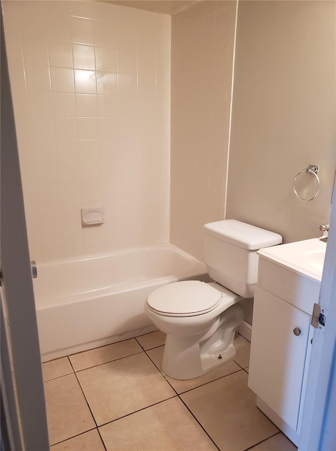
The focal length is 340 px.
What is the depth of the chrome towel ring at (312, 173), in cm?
158.7
